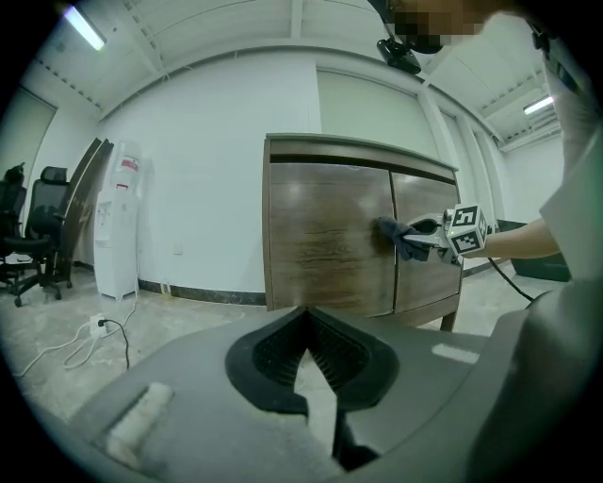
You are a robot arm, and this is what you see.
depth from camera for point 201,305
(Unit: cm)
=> 77.6 centimeters.
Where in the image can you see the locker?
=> 325,241
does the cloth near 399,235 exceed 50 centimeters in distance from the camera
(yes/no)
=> No.
